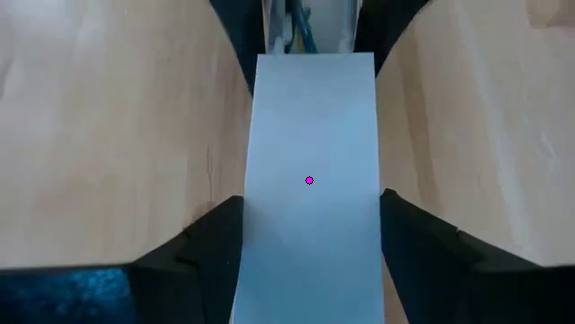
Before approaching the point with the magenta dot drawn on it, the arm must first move 0.2 cm left and 1.4 cm up.
